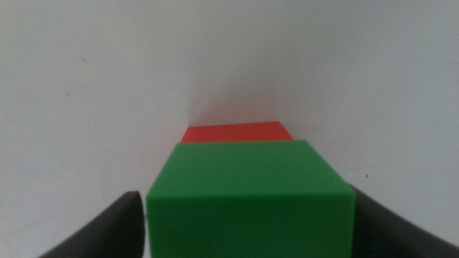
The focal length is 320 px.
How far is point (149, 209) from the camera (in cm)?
8.4
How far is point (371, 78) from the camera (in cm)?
16.9
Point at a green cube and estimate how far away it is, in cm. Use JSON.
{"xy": [249, 199], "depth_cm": 8.7}
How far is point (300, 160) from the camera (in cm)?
12.1
